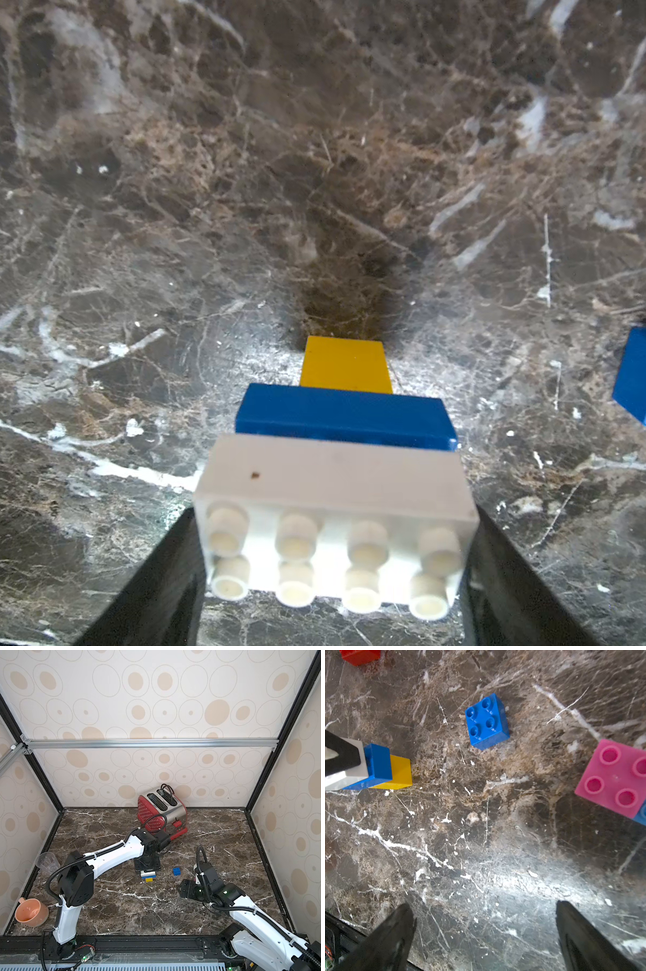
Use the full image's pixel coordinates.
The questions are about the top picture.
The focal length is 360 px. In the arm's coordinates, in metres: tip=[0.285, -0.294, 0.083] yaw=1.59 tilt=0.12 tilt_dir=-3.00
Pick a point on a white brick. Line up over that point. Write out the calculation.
White brick: at (337, 493)
Going straight down, the gripper lands at: (330, 528)
Offset right in the image ≈ 0.002 m
Offset up in the image ≈ 0.019 m
Image right, in the arm's axes = (cos(yaw), sin(yaw)) = (cos(1.59), sin(1.59)) = (-0.019, 1.000)
Image up, in the arm's axes = (-sin(yaw), cos(yaw)) = (-1.000, -0.019)
Move = offset right × image right + offset up × image up = 0.002 × (-0.019, 1.000) + 0.019 × (-1.000, -0.019) = (-0.019, 0.002) m
Goal = tip + move = (0.285, -0.294) + (-0.019, 0.002) = (0.266, -0.292) m
Length of the move = √((-0.019)² + 0.002²) = 0.019 m
Lined up already (within 0.02 m)? 0.019 < 0.02, so yes
